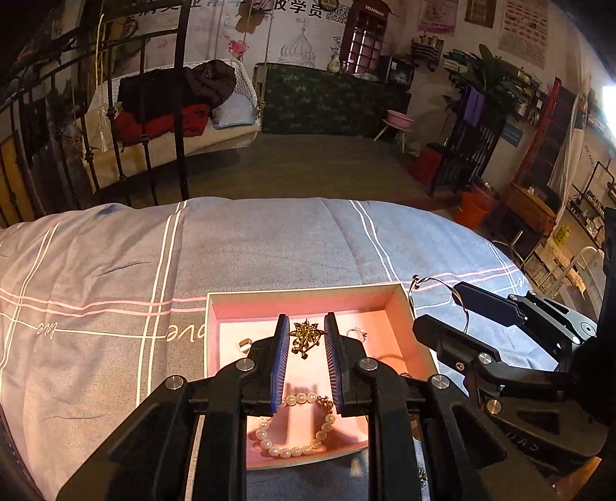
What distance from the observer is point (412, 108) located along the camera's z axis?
2.442m

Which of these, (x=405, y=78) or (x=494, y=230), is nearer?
(x=494, y=230)

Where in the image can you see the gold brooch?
(306, 337)

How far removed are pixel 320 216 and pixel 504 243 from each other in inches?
85.68

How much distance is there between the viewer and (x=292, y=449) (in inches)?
6.12

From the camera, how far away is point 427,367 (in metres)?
0.191

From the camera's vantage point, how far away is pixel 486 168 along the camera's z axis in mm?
1903

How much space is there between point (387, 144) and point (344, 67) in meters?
1.119

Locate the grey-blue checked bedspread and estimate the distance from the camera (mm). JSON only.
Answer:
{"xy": [116, 270], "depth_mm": 252}

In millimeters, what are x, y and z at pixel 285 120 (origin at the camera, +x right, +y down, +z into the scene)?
(-223, -1379, 2045)

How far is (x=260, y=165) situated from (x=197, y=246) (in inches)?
58.10

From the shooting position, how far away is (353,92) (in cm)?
207.9

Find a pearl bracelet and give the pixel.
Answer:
(297,428)

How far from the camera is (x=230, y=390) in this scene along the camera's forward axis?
0.065m

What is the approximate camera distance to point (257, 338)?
0.742 feet

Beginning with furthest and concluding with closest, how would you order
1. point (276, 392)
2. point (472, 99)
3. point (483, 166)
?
point (483, 166) > point (472, 99) > point (276, 392)

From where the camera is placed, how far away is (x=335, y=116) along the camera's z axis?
86.88 inches

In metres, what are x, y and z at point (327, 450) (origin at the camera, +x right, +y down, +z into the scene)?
(0.017, 0.168, 0.159)

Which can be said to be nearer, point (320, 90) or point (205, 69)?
point (205, 69)

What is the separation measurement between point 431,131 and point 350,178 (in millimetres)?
1667
